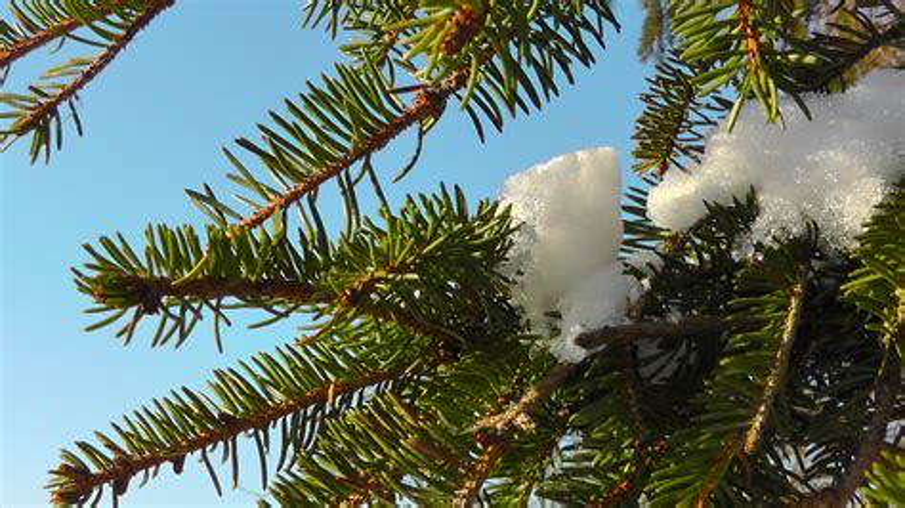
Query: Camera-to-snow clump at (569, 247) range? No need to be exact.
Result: ~495 millimeters.
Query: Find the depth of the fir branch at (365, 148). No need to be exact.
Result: ~472 millimeters.
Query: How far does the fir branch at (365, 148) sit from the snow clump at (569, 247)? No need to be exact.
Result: ~80 millimeters.
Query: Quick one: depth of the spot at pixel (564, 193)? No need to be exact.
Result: ~506 millimeters.
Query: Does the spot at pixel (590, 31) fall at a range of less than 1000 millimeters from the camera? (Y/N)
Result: Y.
